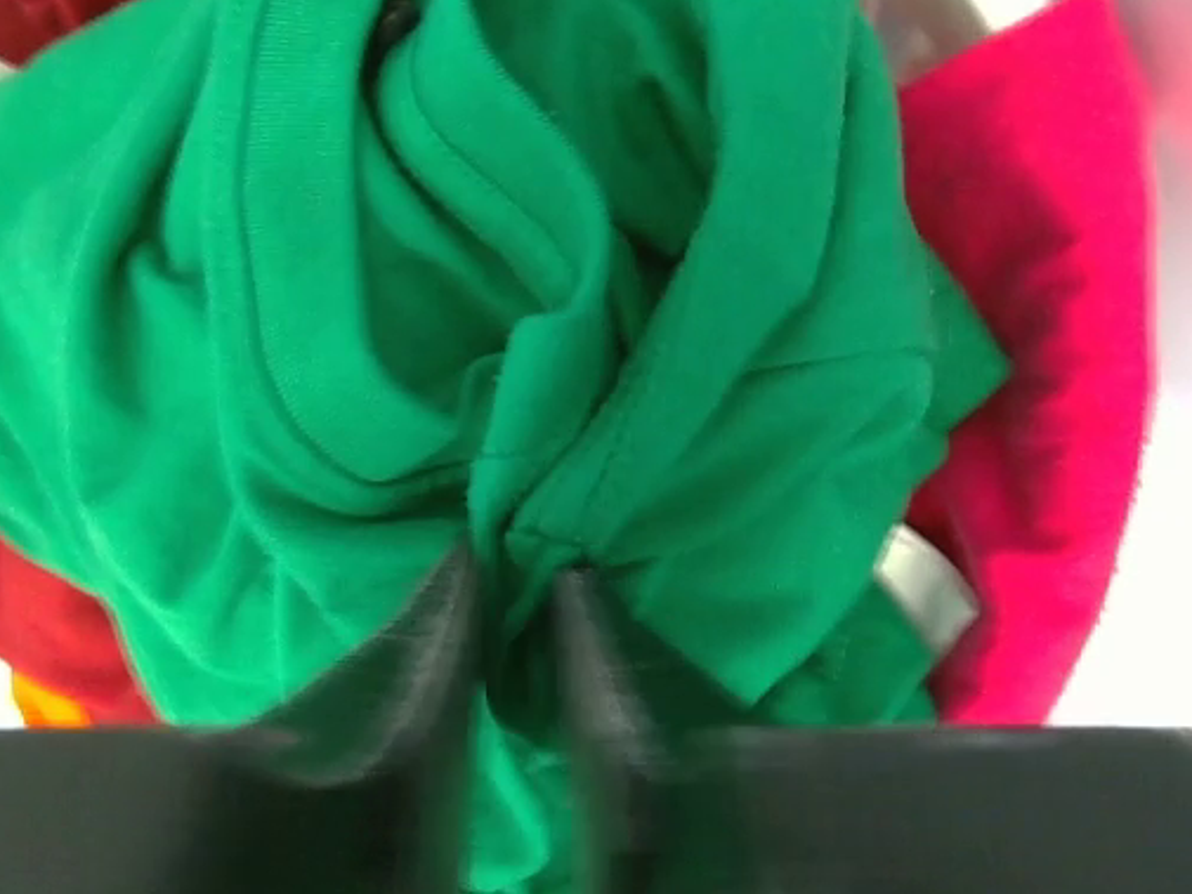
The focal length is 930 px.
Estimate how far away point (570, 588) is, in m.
0.120
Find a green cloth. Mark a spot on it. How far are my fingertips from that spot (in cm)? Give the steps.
Where the fingertips would meet: at (517, 563), depth ≈ 14.9 cm
Green cloth: at (253, 303), depth ≈ 13.6 cm
Forward = object depth - fingertip depth = 13.6 - 14.9 = -1.3 cm
Right of the fingertips ≈ -3.9 cm
Down from the fingertips ≈ -4.0 cm
Distance = √(forward² + right² + down²) = √((-1.3)² + (-3.9)² + (-4.0)²) = 5.7 cm
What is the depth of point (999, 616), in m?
0.172
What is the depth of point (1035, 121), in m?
0.165
